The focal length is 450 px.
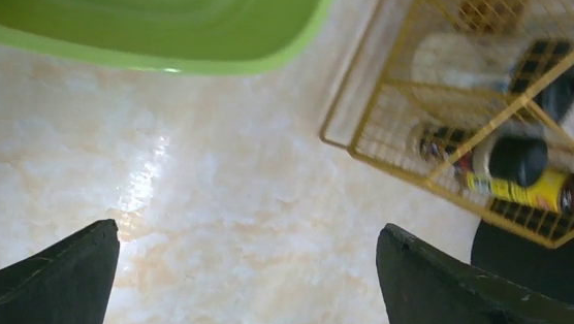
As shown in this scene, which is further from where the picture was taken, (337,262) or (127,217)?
(337,262)

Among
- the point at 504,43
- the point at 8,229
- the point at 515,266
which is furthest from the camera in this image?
the point at 515,266

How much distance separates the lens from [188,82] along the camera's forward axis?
324 mm

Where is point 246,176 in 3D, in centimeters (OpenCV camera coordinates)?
(-3.5, 1.3, 37.7)

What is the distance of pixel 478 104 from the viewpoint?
366 millimetres

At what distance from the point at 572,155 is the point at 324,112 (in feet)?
0.659

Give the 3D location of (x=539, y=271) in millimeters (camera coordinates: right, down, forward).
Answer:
(302, 133, 560)

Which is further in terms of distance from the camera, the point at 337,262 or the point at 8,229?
the point at 337,262

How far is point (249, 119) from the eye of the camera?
0.364 metres

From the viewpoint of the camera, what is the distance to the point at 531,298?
0.090m

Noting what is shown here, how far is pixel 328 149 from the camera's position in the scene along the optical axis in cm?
42.5

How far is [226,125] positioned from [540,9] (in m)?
0.280

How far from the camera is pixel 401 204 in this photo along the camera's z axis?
51.1 centimetres

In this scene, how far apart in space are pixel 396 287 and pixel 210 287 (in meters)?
0.284

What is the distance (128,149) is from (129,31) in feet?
0.276

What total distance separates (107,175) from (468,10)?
1.102ft

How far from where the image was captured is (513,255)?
58.8 centimetres

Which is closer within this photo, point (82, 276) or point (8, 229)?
point (82, 276)

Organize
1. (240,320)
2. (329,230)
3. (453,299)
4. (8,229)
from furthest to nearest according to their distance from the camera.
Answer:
(329,230) > (240,320) > (8,229) > (453,299)

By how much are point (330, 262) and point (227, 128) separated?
198 millimetres

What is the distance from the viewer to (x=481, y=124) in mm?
372

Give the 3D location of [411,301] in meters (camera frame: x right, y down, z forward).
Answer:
(0.032, 0.037, 0.120)

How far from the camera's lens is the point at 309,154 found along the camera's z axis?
16.22 inches
